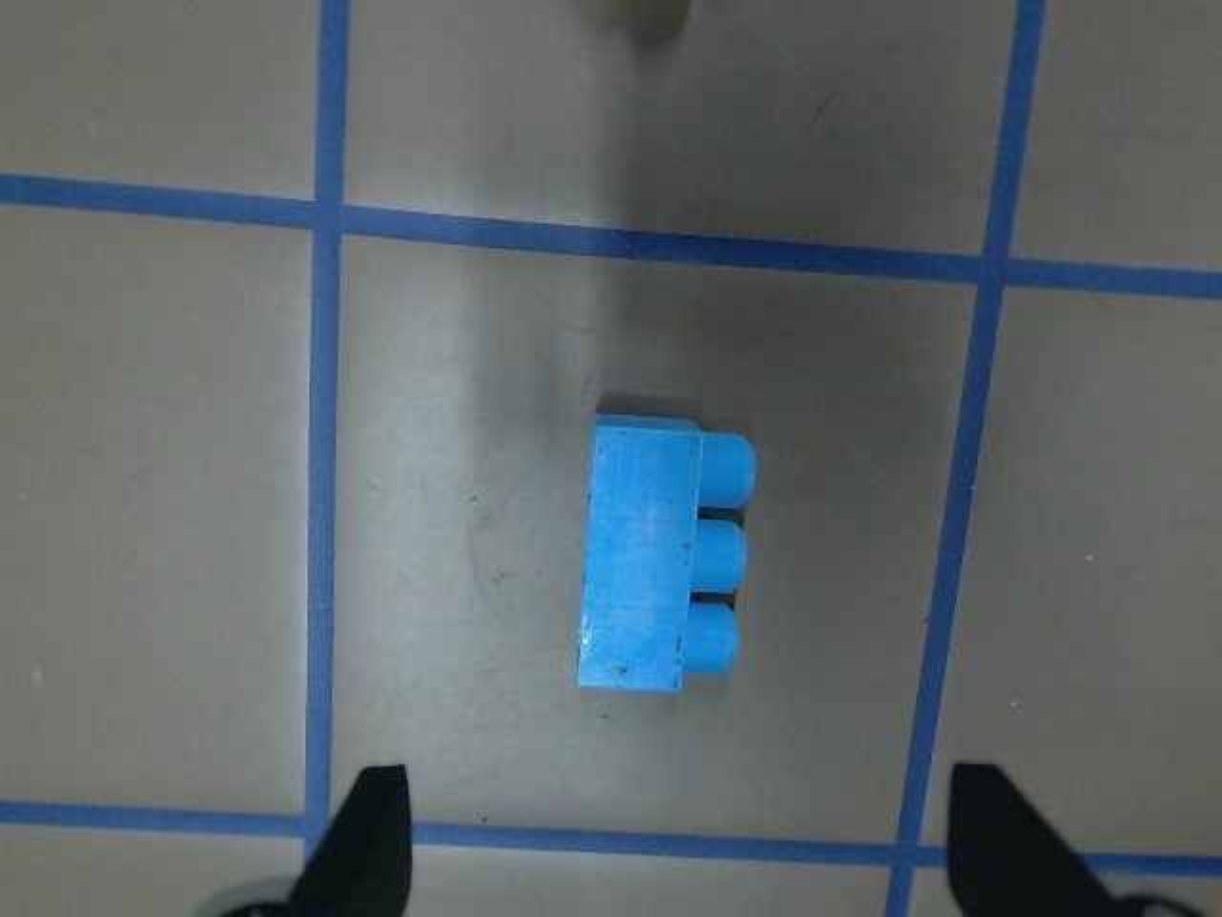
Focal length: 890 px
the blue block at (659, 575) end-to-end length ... 3.8 inches.
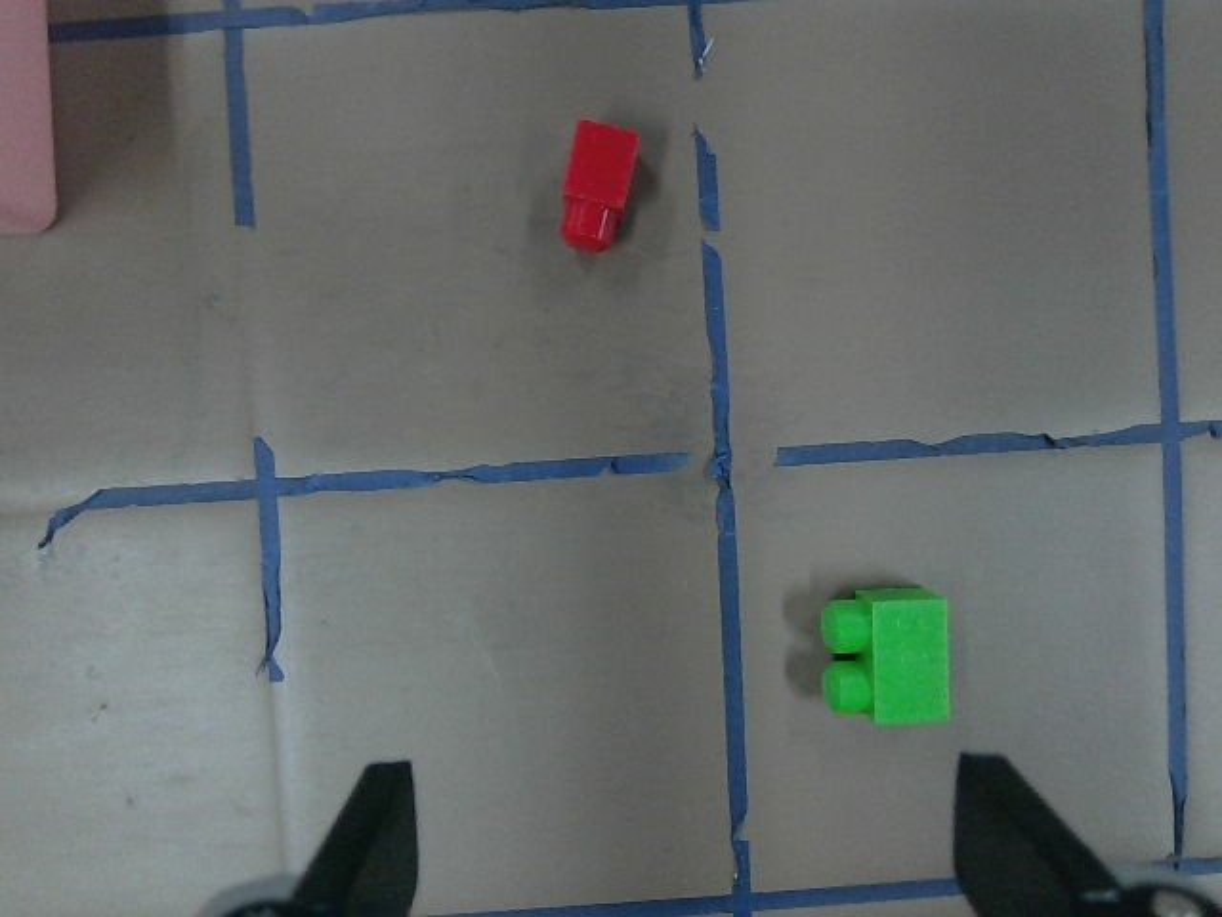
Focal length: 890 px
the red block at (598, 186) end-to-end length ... 2.4 inches.
